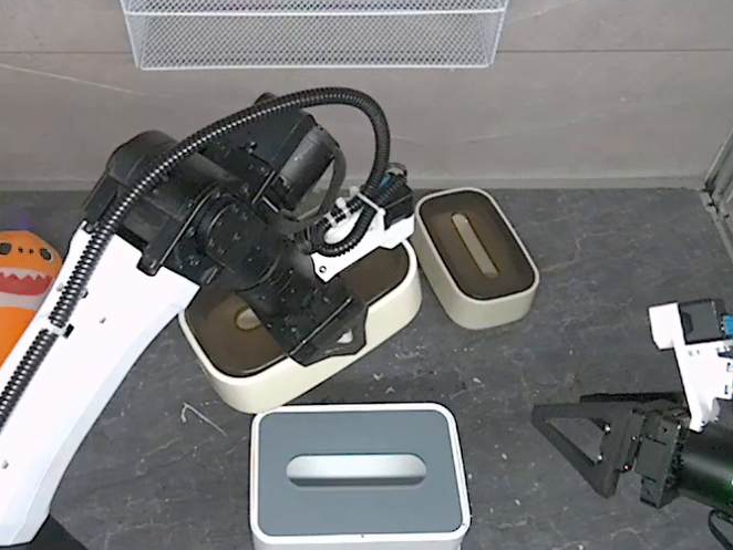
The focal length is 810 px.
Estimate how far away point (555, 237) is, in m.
1.186
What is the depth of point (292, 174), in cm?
52.8
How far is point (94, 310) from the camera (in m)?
0.441
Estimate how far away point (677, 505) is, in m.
0.920
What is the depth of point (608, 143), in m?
1.199
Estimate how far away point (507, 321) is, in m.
1.061
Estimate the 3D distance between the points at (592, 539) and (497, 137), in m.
0.584
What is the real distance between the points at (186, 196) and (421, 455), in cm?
37.2
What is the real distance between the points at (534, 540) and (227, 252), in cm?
60.7
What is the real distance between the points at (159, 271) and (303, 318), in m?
0.170
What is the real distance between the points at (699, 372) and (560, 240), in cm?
61.8
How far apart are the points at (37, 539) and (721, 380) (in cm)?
46.7
